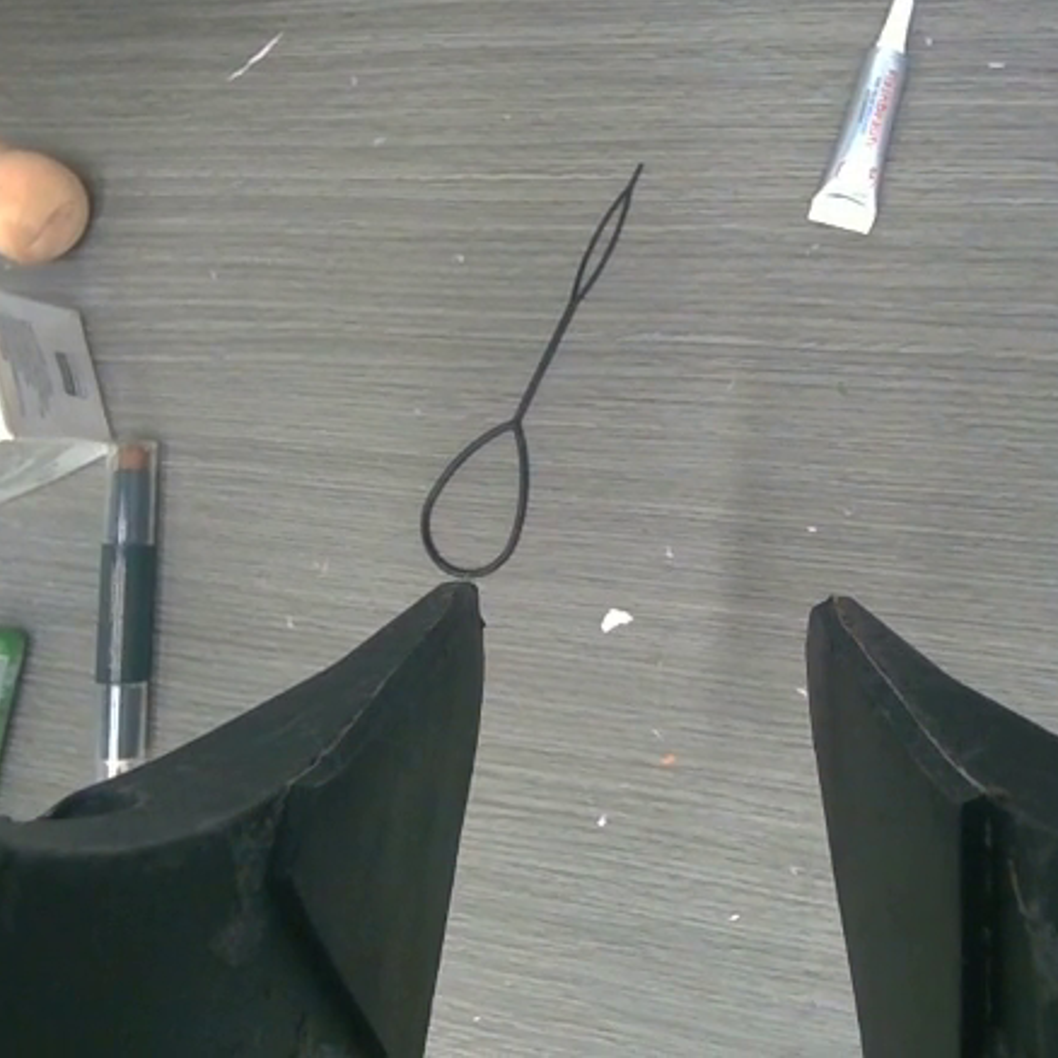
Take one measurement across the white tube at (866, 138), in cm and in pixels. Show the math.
Real span ≈ 7.2 cm
Edges: (837, 228), (913, 1)
Apparent span = √((913 − 837)² + (228 − 1)²) = 239 px
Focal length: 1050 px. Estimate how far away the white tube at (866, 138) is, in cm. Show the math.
Depth = focal length × real span ÷ apparent span = 1050 × 7.2 ÷ 239 = 31.6 cm
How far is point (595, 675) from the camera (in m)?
0.33
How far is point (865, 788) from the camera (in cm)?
10.6
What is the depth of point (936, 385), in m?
0.31
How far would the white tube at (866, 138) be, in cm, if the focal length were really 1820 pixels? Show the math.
Depth = focal length × real span ÷ apparent span = 1820 × 7.2 ÷ 239 = 54.8 cm
